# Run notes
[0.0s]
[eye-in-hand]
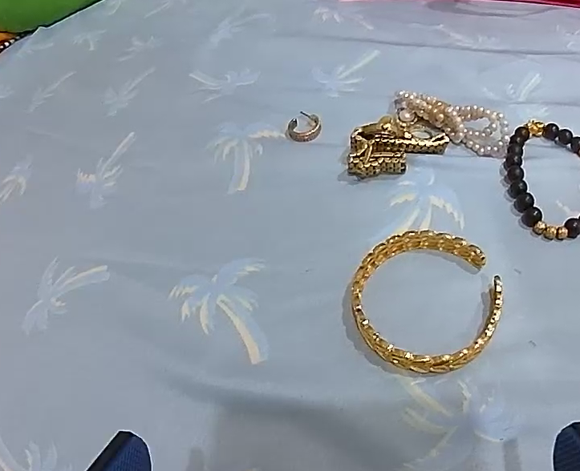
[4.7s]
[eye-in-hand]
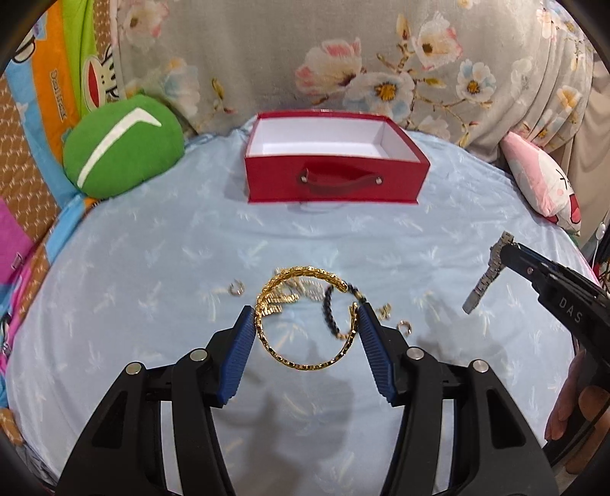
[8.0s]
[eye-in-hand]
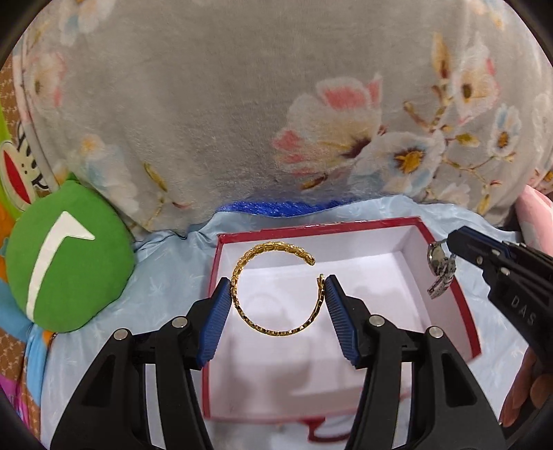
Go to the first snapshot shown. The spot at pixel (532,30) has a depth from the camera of 0.299 meters.
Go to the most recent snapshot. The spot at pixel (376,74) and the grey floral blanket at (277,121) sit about 0.166 meters from each other.
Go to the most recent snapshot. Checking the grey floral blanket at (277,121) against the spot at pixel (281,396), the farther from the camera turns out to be the grey floral blanket at (277,121).
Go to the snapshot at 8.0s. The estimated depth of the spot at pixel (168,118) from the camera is 0.259 meters.
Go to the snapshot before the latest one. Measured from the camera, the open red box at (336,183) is 0.385 meters away.
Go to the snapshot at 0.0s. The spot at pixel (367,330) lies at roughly 0.174 meters from the camera.
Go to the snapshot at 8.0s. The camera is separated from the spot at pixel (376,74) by 0.220 meters.
